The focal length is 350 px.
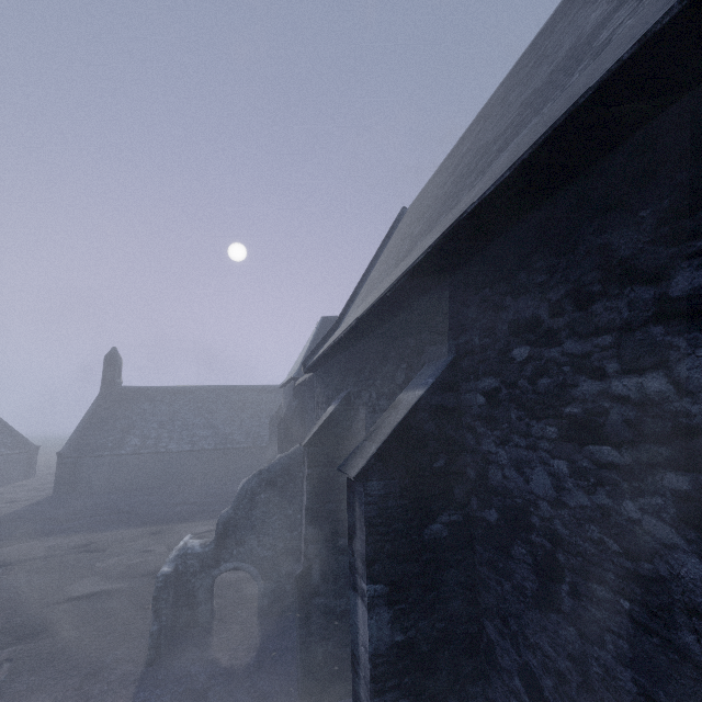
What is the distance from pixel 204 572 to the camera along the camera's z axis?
9508 mm

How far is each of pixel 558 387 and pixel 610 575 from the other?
115 cm

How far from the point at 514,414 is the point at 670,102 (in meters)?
2.13

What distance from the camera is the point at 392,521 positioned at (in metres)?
3.28

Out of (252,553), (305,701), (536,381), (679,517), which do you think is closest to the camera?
(679,517)

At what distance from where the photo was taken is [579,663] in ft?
7.54

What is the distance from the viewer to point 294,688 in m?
7.07

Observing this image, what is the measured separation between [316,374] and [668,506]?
10517 mm

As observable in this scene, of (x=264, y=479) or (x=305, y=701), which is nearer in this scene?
(x=305, y=701)

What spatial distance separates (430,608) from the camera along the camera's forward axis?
3.24 metres

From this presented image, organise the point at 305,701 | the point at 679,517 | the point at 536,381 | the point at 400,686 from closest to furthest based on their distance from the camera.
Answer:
the point at 679,517 → the point at 536,381 → the point at 400,686 → the point at 305,701

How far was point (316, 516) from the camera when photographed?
7199 millimetres

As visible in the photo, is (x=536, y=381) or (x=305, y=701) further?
(x=305, y=701)

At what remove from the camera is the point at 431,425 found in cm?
352

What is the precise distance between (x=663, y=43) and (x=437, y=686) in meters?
4.62

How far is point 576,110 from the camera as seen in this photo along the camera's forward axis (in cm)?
179

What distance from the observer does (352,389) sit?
7605 mm

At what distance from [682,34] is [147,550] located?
64.2ft

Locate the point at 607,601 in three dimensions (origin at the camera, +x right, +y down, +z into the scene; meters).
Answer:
(1.55, 1.52, 2.13)

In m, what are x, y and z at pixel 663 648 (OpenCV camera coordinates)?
(1.63, 1.56, 1.84)

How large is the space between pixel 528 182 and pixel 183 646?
1157 centimetres

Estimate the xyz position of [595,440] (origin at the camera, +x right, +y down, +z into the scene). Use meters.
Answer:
(1.54, 0.57, 2.22)

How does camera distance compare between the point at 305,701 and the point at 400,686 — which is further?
the point at 305,701
